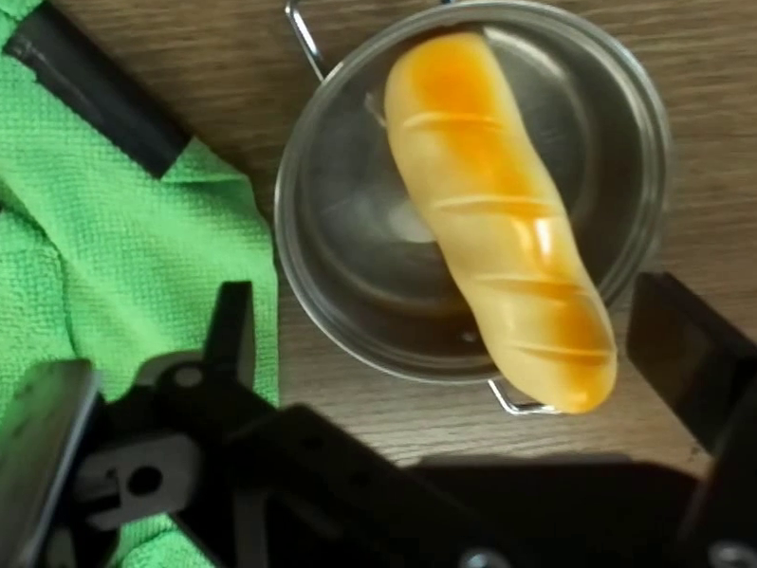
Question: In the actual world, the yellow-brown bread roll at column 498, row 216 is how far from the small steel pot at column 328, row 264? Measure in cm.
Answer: 5.5

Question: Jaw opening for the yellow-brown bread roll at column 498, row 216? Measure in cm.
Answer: 3.1

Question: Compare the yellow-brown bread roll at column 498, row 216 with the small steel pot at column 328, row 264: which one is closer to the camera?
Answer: yellow-brown bread roll

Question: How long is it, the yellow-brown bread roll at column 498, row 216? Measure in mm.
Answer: 98

